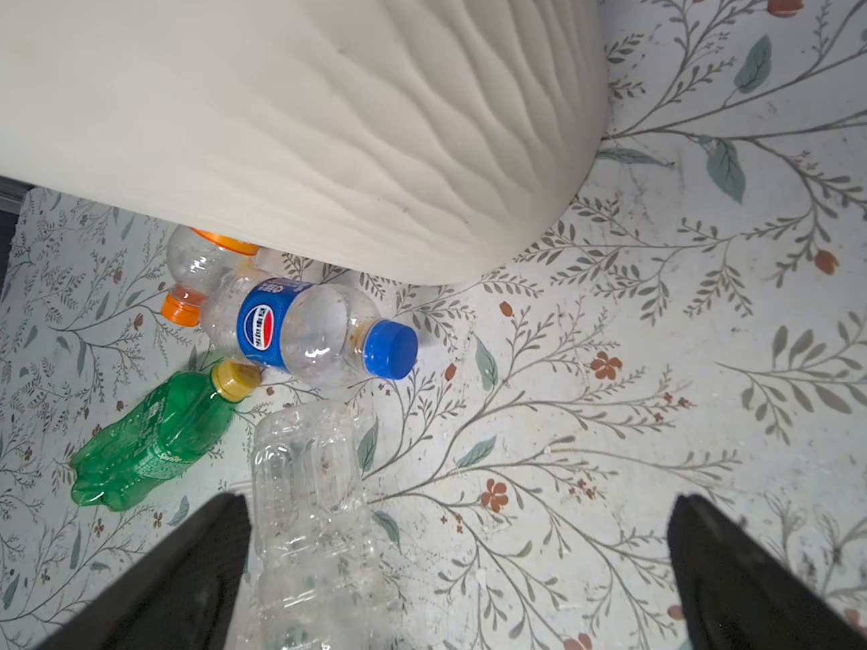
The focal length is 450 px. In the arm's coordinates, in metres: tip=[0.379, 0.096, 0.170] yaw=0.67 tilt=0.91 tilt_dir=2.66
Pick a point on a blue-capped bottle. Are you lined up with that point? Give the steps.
Blue-capped bottle: at (315, 331)
Going straight down, the gripper lands at: (600, 466)
Error right in the image ≈ -0.144 m
Error up in the image ≈ 0.068 m
Image right, in the arm's axes = (cos(yaw), sin(yaw)) = (cos(0.67), sin(0.67)) = (0.784, 0.621)
Image up, in the arm's axes = (-sin(yaw), cos(yaw)) = (-0.621, 0.784)
Move = error right * image right + error up * image up = -0.144 * (0.784, 0.621) + 0.068 * (-0.621, 0.784) = (-0.155, -0.036) m
Target = tip + move = (0.379, 0.096) + (-0.155, -0.036) = (0.224, 0.060) m
Distance to move = sqrt((-0.155)^2 + (-0.036)^2) = 0.159 m
Lined up (within 0.02 m)? 0.159 >= 0.02, so no
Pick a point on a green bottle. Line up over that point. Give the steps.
Green bottle: at (144, 451)
Going straight down, the gripper lands at: (600, 466)
Error right in the image ≈ -0.309 m
Error up in the image ≈ 0.005 m
Image right, in the arm's axes = (cos(yaw), sin(yaw)) = (cos(0.67), sin(0.67)) = (0.784, 0.621)
Image up, in the arm's axes = (-sin(yaw), cos(yaw)) = (-0.621, 0.784)
Move = error right * image right + error up * image up = -0.309 * (0.784, 0.621) + 0.005 * (-0.621, 0.784) = (-0.245, -0.188) m
Target = tip + move = (0.379, 0.096) + (-0.245, -0.188) = (0.134, -0.092) m
Distance to move = sqrt((-0.245)^2 + (-0.188)^2) = 0.309 m
Lined up before the move (within 0.02 m)? 0.309 >= 0.02, so no
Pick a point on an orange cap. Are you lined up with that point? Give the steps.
Orange cap: at (180, 311)
Going straight down, the gripper lands at: (600, 466)
Error right in the image ≈ -0.298 m
Error up in the image ≈ 0.100 m
Image right, in the arm's axes = (cos(yaw), sin(yaw)) = (cos(0.67), sin(0.67)) = (0.784, 0.621)
Image up, in the arm's axes = (-sin(yaw), cos(yaw)) = (-0.621, 0.784)
Move = error right * image right + error up * image up = -0.298 * (0.784, 0.621) + 0.100 * (-0.621, 0.784) = (-0.296, -0.107) m
Target = tip + move = (0.379, 0.096) + (-0.296, -0.107) = (0.083, -0.011) m
Distance to move = sqrt((-0.296)^2 + (-0.107)^2) = 0.315 m
Lined up (within 0.02 m)? 0.315 >= 0.02, so no
